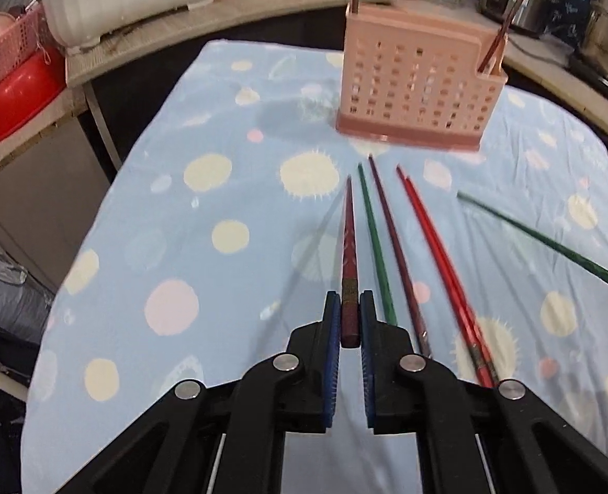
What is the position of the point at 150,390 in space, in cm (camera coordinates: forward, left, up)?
(20.0, 11.4, -10.5)

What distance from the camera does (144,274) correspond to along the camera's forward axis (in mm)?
253

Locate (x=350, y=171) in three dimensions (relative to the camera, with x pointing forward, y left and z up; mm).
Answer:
(325, -48, 78)

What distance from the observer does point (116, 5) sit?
0.392 metres

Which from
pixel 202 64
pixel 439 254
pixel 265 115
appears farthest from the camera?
pixel 202 64

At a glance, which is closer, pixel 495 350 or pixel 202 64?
pixel 495 350

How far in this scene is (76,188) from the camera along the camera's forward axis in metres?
0.554

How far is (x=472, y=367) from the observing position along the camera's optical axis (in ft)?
0.696

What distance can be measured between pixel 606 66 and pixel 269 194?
0.889 meters

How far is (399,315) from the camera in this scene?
23.9cm

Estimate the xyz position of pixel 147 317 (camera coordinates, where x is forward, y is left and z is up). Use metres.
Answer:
(0.232, 0.126, -0.058)

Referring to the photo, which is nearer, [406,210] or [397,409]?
[397,409]

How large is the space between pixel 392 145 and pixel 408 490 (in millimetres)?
340

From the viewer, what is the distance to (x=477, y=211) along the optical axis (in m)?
0.294

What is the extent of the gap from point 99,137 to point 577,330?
0.798 m

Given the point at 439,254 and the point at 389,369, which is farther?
the point at 439,254

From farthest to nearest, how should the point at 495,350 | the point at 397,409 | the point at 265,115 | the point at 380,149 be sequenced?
1. the point at 265,115
2. the point at 380,149
3. the point at 495,350
4. the point at 397,409

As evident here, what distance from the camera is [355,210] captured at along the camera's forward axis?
0.297 m

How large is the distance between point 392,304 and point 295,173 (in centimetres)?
16.2

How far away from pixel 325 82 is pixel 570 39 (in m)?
1.127

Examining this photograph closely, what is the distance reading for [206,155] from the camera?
1.087ft

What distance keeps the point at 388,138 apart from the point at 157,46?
0.418 meters

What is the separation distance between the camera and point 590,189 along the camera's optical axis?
1.004 feet
